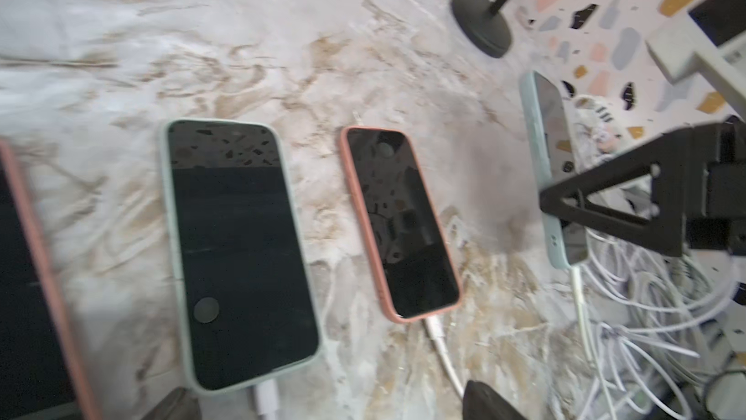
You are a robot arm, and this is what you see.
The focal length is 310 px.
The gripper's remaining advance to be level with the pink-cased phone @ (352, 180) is 16.0 cm.
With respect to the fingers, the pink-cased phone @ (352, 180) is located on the right.
